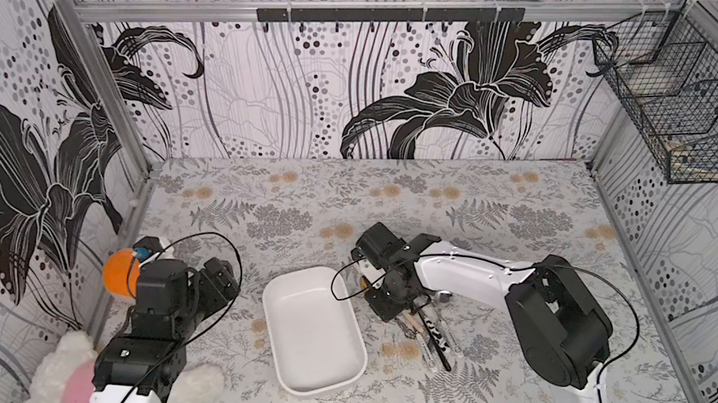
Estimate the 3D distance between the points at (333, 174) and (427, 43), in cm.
39.2
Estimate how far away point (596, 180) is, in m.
1.264
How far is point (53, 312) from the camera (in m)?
0.907
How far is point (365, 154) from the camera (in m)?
1.268
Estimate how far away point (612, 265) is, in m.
1.040
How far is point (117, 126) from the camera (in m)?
1.142
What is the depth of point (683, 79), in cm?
91.6
